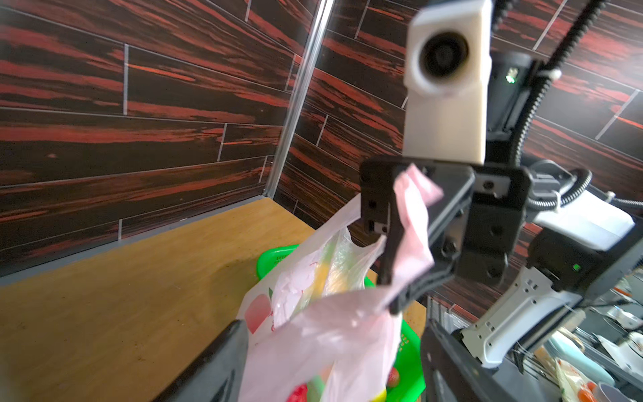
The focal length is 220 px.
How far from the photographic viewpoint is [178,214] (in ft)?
2.058

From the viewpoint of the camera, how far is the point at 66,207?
1.330 ft

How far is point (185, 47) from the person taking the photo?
17.21 inches

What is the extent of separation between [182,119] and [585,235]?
724mm

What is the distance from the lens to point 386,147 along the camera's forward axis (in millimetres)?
732

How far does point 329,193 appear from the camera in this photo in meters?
0.858

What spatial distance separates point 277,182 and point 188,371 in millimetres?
912

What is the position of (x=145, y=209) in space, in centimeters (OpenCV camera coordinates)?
(-44.5, 1.1, 53.7)

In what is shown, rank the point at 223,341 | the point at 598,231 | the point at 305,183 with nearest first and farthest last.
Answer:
the point at 223,341 → the point at 598,231 → the point at 305,183

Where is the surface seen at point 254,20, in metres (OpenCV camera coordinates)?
(-0.185, -0.408, 0.533)

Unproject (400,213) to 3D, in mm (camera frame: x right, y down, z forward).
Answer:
(32, 4, 104)

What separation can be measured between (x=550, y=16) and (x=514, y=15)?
70mm

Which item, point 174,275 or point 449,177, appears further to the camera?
point 174,275

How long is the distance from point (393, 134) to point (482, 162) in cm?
61.2

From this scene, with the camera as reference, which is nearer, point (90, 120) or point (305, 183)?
point (90, 120)

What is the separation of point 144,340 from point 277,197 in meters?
0.648

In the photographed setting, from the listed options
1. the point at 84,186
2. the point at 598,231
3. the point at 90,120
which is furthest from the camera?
the point at 84,186

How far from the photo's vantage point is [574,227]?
0.284m

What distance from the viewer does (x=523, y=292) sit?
1.265ft

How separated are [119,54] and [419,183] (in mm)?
507

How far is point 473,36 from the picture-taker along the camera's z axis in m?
0.093

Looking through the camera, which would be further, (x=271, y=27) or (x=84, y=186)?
(x=271, y=27)

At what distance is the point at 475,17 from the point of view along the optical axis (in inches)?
3.51
